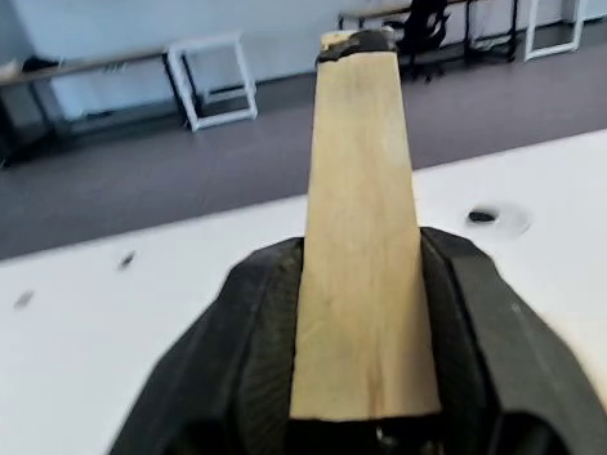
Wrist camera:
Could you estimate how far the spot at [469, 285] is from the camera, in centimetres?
I'd say 6.5 centimetres.
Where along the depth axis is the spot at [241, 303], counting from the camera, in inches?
Around 2.7 inches.
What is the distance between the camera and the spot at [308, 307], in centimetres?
The spot at [308, 307] sits about 8.6 centimetres away.
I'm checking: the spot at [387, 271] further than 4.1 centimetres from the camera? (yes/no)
Yes.
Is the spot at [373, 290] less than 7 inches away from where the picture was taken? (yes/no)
Yes.
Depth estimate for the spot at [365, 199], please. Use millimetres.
About 101 millimetres from the camera.
